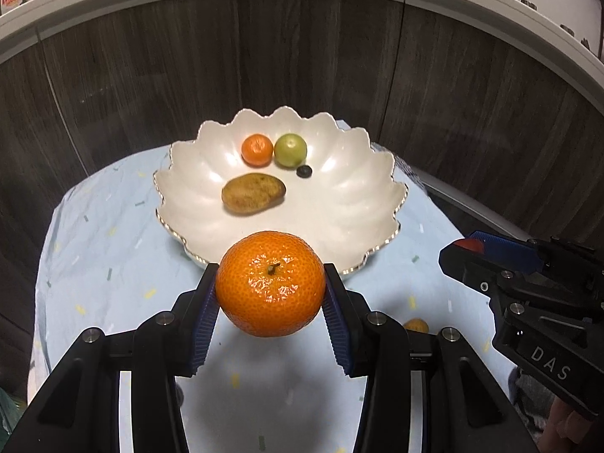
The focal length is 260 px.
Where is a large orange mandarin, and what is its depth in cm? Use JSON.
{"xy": [269, 283], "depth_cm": 9.0}
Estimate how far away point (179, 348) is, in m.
0.066
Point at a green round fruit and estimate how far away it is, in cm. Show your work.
Pixel: (290, 150)
Opposite edges: (290, 133), (290, 168)
Apparent size = 168 - 133 = 35 px
True size ≈ 4.9 cm
Depth = focal length * true size / apparent size = 260 * 4.9 / 35 = 36.4 cm
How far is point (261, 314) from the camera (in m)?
0.088
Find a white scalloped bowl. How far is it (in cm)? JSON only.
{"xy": [341, 211], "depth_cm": 31.8}
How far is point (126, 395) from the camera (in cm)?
16.2
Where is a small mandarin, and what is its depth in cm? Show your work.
Pixel: (257, 148)
Opposite edges: (241, 150), (273, 150)
Apparent size = 273 - 241 = 32 px
True size ≈ 4.5 cm
Depth = focal length * true size / apparent size = 260 * 4.5 / 32 = 36.6 cm
